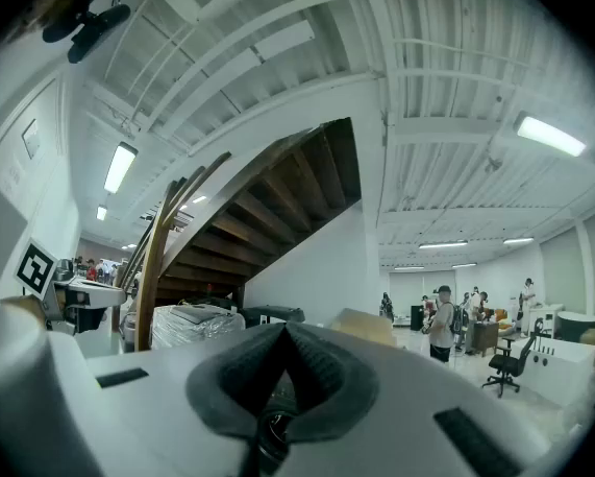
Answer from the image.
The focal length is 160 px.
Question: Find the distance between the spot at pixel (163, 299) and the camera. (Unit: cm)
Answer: 146.8 cm.

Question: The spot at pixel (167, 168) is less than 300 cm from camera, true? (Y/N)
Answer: Y.

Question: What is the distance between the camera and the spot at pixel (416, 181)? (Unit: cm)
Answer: 165.0 cm.

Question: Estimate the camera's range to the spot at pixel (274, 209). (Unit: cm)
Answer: 155.0 cm.

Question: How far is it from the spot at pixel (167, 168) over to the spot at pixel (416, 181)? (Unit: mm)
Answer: 3002 mm.

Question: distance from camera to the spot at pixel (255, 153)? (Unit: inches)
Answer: 46.7 in.

